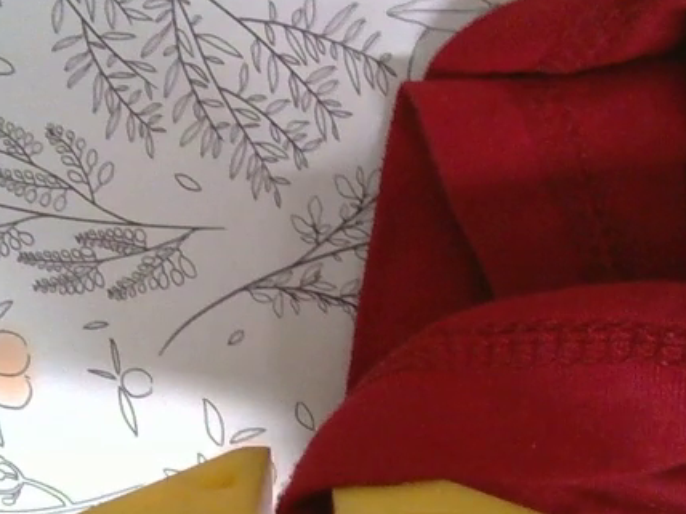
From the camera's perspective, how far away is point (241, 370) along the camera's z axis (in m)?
0.131

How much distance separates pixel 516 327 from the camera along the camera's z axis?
8.5 cm

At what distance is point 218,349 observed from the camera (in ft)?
0.427

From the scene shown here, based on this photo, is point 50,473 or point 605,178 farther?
point 50,473

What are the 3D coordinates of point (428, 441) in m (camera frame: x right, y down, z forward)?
(0.011, 0.023, 0.080)

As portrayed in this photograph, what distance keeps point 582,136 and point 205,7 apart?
0.249ft

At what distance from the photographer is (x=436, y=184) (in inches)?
4.73

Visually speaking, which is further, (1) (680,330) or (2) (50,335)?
(2) (50,335)

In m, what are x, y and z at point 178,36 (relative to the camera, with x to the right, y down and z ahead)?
(-0.034, -0.045, 0.124)

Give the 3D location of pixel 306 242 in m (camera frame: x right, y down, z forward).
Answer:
(-0.008, -0.003, 0.129)

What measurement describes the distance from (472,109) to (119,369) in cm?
8.8

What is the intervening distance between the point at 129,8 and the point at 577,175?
0.092 metres

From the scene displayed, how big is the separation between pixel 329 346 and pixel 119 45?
7.6cm

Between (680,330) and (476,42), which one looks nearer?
(680,330)

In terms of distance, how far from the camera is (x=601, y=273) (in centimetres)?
11.1

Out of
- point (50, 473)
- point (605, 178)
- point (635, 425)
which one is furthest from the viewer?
point (50, 473)

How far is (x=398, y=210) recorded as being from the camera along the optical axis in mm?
123

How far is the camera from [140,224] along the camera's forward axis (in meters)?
0.127

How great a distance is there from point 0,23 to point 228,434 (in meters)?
0.099

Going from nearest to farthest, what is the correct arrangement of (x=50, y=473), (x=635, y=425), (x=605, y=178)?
(x=635, y=425) < (x=605, y=178) < (x=50, y=473)

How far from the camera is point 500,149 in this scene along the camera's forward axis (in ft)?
0.364

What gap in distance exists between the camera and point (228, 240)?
128 millimetres

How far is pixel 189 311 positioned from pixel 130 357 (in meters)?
0.016
